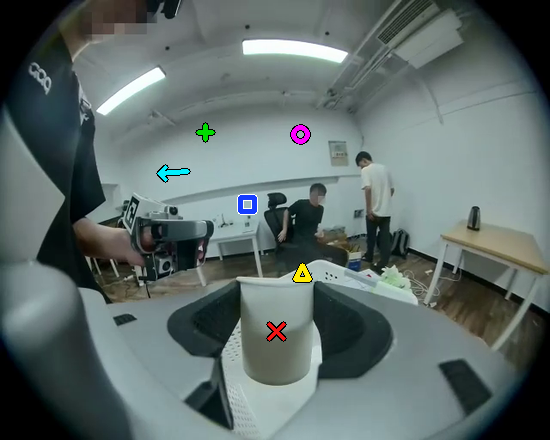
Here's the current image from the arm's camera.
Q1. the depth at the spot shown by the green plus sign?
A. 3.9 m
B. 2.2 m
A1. B

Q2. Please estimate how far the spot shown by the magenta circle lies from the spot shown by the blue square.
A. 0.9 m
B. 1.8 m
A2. B

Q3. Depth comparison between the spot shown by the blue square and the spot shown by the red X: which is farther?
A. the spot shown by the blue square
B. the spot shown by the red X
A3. A

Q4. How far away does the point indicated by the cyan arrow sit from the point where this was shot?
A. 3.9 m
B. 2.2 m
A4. B

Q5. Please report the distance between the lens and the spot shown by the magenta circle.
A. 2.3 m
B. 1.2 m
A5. A

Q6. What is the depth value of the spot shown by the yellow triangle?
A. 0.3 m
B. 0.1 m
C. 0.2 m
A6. A

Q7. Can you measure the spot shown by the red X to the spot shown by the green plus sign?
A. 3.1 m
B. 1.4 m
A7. A

